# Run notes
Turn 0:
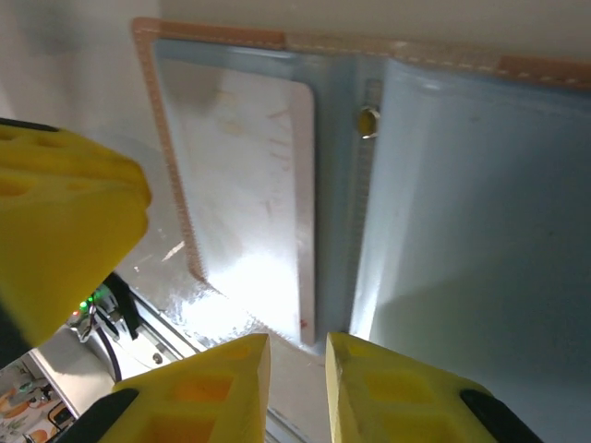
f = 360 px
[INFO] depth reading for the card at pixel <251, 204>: 4.3 inches
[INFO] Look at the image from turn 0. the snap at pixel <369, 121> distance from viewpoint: 2.9 inches
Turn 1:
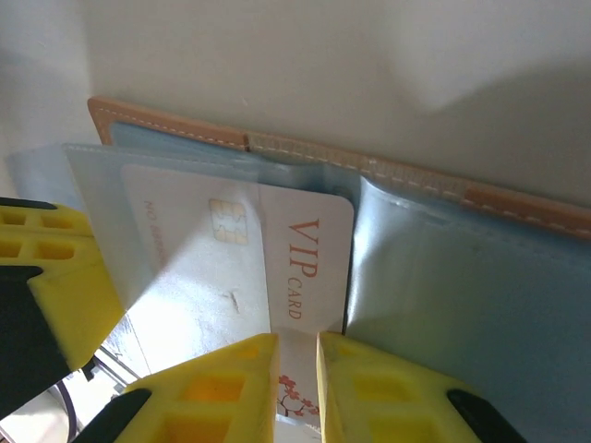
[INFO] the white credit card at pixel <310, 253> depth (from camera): 3.0 inches
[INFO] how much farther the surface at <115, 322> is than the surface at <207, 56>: 1.7 inches
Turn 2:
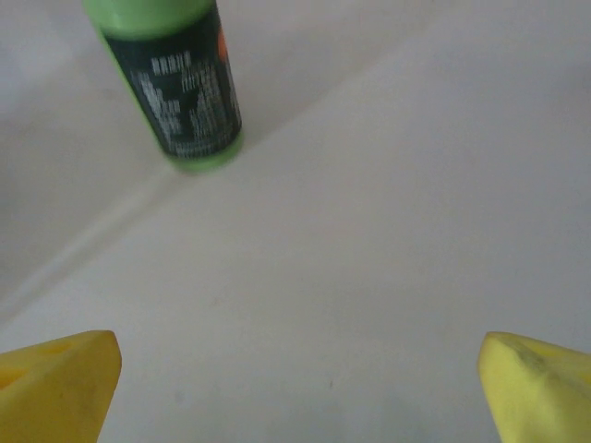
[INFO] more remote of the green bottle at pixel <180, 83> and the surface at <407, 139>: the surface at <407, 139>
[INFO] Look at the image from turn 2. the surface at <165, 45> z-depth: 5.3 inches
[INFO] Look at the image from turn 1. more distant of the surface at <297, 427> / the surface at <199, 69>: the surface at <297, 427>
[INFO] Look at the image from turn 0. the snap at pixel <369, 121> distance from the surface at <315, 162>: 0.7 inches
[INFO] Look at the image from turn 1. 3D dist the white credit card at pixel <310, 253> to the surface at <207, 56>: 1.9 inches
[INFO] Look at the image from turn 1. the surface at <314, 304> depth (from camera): 3.3 inches
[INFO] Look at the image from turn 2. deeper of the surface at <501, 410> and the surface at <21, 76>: the surface at <21, 76>
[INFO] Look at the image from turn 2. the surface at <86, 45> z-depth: 10.3 inches
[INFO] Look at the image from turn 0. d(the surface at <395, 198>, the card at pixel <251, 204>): 1.9 inches
